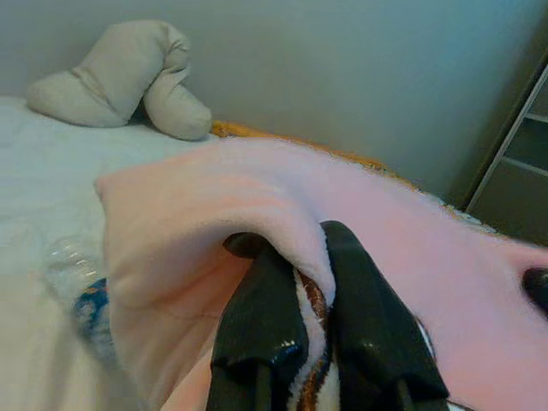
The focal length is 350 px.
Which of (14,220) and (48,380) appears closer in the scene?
(48,380)

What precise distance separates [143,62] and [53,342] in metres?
0.810

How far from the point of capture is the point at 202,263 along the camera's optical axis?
0.299ft

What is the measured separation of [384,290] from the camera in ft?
0.204

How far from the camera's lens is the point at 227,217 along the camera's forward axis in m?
0.076

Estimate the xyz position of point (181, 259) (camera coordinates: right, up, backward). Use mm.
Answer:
(-24, -13, -91)

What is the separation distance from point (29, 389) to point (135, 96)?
0.835 metres

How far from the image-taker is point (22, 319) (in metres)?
0.329

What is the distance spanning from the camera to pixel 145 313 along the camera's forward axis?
0.376 feet

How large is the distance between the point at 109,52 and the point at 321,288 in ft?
3.427

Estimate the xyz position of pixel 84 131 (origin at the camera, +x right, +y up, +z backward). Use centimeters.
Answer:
(-47.1, 19.4, -85.9)

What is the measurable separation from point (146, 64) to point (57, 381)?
85.0cm

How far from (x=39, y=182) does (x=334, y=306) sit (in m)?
0.655

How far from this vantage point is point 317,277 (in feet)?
0.205

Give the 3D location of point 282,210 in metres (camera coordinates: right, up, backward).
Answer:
(0.001, 0.000, -0.073)

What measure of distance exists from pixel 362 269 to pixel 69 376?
32.4cm

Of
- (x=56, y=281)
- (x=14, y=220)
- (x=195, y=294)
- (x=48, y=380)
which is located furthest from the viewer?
(x=14, y=220)

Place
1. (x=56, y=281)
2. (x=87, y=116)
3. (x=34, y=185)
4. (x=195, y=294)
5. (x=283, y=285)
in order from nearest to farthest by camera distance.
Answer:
1. (x=283, y=285)
2. (x=195, y=294)
3. (x=56, y=281)
4. (x=34, y=185)
5. (x=87, y=116)

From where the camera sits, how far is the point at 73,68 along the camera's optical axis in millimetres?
925

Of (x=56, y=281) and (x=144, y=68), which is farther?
(x=144, y=68)

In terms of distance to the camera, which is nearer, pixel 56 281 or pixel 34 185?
pixel 56 281

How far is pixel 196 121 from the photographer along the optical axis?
995 millimetres

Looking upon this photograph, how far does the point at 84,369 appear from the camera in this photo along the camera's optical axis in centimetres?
30.2
